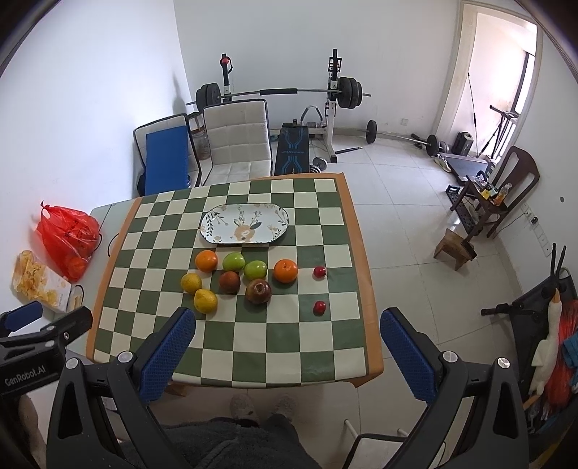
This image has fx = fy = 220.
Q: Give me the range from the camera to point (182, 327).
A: 102 mm
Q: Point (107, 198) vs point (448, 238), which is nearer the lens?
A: Point (107, 198)
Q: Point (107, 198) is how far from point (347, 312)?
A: 1296 mm
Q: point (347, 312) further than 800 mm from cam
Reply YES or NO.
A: NO
